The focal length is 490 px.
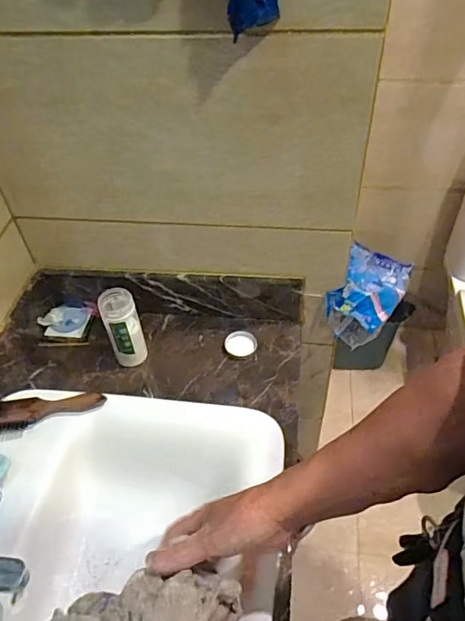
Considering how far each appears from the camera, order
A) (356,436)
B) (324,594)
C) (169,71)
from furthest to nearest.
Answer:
(324,594), (169,71), (356,436)

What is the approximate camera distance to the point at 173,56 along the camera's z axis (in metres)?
0.636

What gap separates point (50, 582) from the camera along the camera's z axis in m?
0.657

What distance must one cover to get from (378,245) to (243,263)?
0.713m

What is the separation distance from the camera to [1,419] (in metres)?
0.686

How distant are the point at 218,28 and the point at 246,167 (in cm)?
19.7

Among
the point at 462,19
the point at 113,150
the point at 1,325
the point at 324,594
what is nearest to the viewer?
the point at 113,150

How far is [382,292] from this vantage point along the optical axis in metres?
0.948

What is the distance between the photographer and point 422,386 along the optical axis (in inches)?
17.85

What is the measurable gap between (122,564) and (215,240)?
1.691 feet

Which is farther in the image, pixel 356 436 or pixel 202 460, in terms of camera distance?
pixel 202 460

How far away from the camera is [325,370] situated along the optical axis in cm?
105.9

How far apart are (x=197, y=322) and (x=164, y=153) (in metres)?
0.337

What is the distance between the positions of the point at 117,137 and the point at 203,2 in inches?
8.76

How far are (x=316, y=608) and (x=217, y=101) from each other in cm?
116.8

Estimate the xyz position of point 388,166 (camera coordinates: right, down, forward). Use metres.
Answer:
(0.411, -0.380, 1.293)

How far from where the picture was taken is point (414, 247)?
144.8cm

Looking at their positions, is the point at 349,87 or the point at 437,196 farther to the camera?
the point at 437,196

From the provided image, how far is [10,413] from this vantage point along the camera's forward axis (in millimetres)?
692

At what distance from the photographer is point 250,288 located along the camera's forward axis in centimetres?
90.4

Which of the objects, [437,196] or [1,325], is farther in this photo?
[437,196]

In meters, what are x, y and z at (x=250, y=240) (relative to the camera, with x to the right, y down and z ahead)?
(0.030, -0.120, 0.835)

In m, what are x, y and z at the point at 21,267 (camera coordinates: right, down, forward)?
(-0.393, -0.080, 0.914)
